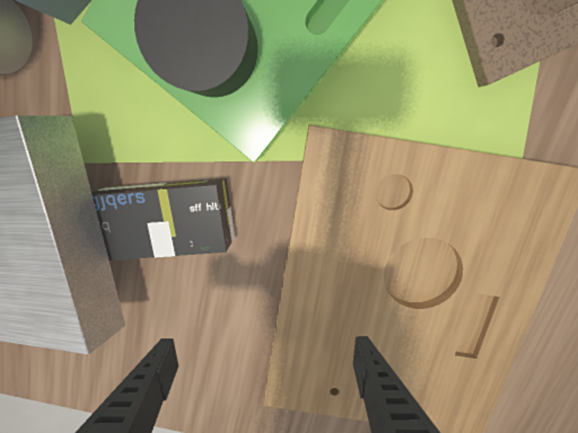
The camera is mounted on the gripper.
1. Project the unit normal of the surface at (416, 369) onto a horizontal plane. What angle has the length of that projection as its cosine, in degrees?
90
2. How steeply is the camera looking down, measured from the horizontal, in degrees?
74
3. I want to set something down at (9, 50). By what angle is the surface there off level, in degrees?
83
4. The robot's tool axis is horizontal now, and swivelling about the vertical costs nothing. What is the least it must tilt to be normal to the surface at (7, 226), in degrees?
76
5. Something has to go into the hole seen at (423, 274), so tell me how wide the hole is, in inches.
2
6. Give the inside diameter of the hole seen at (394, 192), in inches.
1
